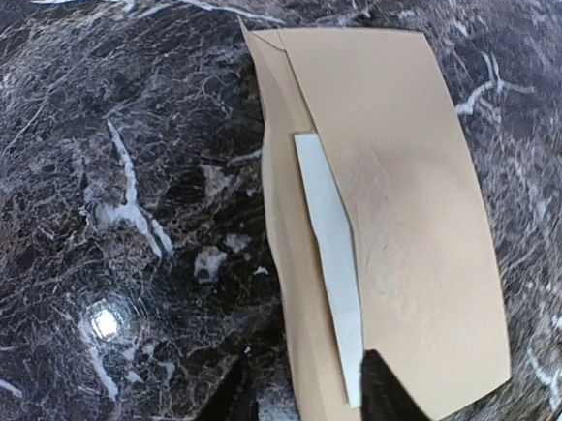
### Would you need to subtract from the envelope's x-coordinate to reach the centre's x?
Yes

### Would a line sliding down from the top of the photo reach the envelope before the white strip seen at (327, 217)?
Yes

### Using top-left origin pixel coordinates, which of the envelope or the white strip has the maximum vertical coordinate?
The white strip

